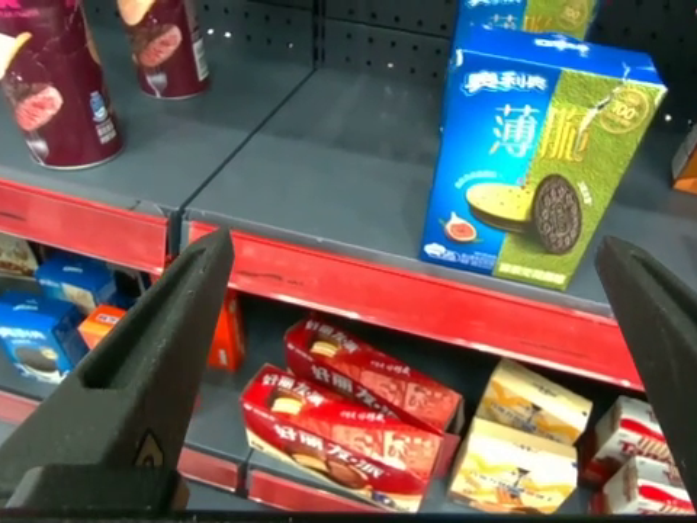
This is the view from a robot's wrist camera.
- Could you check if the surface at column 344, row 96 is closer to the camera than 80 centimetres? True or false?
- True.
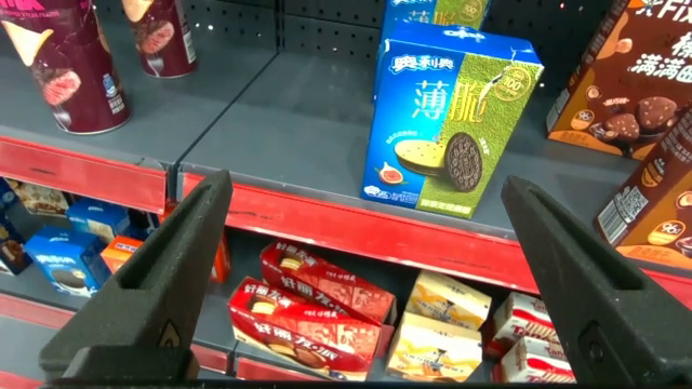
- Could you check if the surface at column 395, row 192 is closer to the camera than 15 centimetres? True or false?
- False.
